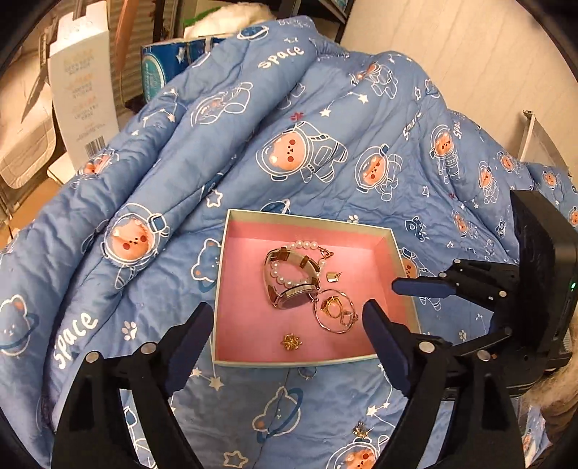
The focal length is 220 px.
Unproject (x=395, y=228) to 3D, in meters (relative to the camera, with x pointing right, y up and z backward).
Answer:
(0.175, 0.024, -0.335)

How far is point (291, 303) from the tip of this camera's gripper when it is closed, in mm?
87

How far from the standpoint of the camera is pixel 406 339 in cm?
7.5

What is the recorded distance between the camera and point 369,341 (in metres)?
0.221

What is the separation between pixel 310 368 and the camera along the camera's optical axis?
19.3cm

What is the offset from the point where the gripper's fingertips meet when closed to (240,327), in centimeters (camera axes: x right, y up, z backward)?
(-4.6, -4.7, -7.1)

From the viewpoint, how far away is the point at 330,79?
0.847ft

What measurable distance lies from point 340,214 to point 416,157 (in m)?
0.202

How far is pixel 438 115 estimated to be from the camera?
0.290 meters

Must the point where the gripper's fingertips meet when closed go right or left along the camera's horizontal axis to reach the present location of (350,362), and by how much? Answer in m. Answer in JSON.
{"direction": "right", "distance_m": 0.066}

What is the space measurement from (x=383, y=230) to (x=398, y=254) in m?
0.038

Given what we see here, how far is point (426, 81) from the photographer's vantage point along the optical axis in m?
0.259

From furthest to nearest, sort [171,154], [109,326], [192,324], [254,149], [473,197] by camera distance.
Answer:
[473,197] > [254,149] > [171,154] > [109,326] > [192,324]

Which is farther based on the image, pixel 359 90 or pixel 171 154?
pixel 359 90

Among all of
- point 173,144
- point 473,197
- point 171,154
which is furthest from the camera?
point 473,197

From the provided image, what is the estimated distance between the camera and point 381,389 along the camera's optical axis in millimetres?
188

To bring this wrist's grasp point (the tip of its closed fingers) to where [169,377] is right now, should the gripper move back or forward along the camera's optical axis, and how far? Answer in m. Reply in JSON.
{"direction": "back", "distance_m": 0.074}

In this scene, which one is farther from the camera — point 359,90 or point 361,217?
point 361,217

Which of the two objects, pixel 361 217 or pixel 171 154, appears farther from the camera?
pixel 361 217

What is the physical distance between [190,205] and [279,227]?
0.101 meters

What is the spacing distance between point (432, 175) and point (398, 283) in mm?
328

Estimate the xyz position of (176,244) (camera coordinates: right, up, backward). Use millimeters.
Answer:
(-126, -2, -227)

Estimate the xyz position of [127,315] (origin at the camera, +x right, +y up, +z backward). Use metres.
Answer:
(-0.157, -0.071, -0.166)

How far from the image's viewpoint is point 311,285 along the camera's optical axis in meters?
0.204

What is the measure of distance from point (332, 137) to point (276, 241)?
5.66 inches

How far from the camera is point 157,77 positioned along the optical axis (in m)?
0.272

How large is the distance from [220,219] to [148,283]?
11.4 centimetres
